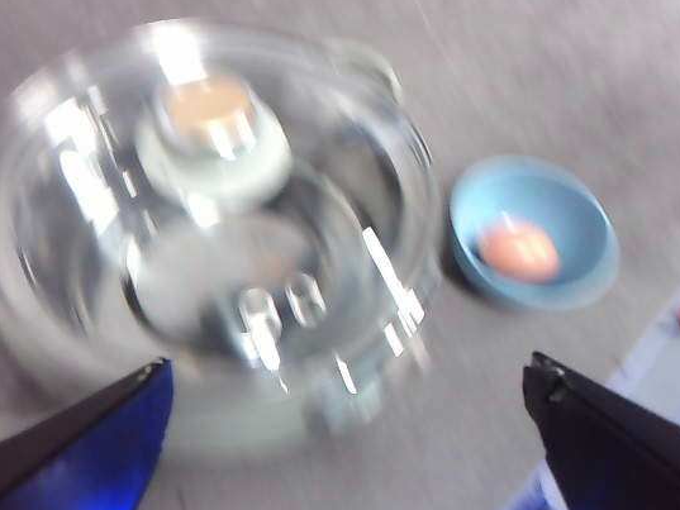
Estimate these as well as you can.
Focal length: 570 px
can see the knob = True.
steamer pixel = [209, 396]
